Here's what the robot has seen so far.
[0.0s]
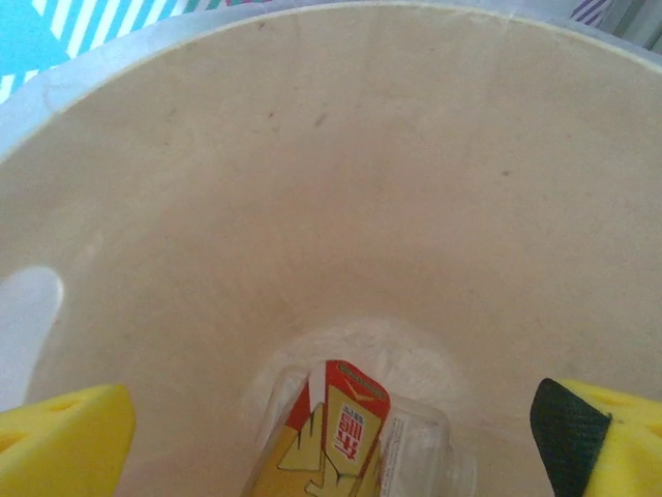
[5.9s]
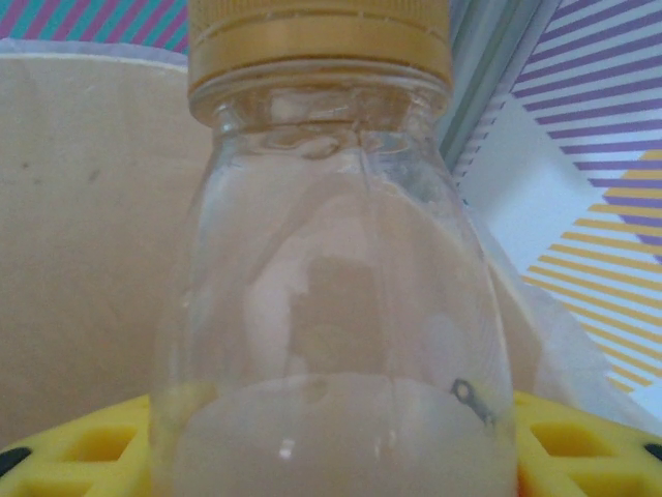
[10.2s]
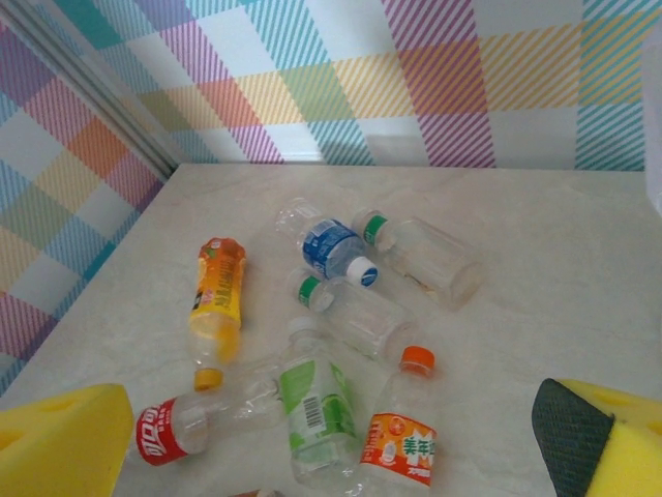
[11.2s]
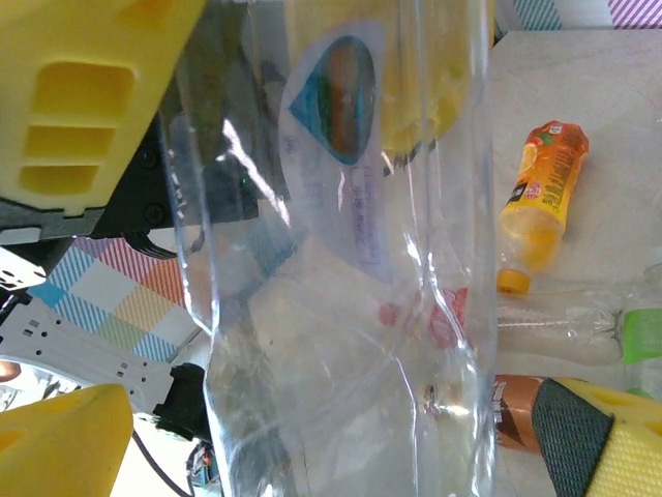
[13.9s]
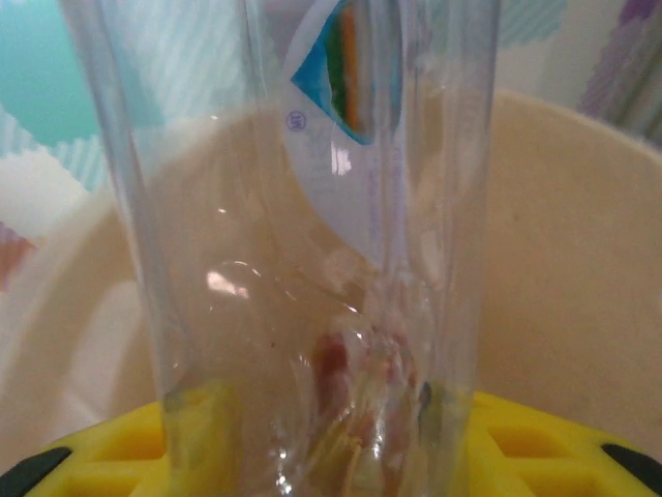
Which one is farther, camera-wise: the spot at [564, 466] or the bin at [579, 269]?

the bin at [579, 269]

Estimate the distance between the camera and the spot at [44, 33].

218 millimeters

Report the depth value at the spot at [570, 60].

275 millimeters

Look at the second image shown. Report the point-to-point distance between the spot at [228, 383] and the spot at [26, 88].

141 millimeters

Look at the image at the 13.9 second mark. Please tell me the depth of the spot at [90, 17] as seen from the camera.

213 millimeters

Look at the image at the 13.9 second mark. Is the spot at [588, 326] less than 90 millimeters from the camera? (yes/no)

no

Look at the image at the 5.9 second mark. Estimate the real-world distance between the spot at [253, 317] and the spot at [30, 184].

158 millimeters

